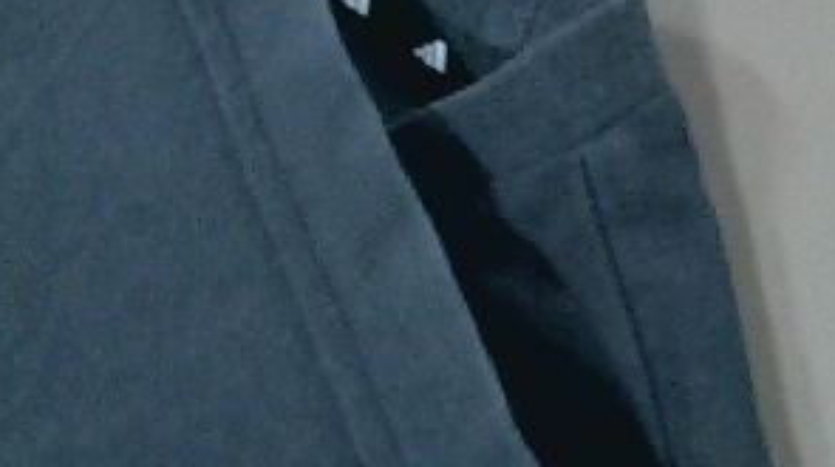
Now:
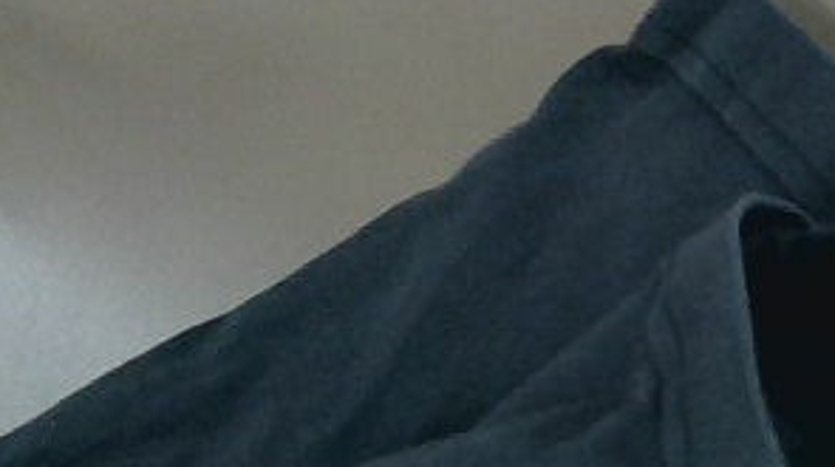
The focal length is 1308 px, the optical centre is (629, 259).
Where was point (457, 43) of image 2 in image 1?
out of view
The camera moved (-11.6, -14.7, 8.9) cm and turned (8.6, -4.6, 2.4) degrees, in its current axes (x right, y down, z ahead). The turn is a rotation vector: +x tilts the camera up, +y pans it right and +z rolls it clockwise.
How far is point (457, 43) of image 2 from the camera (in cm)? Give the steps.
Match in image 1: out of view, so can't triangulate
Depth by eye ≈ 29.7 cm
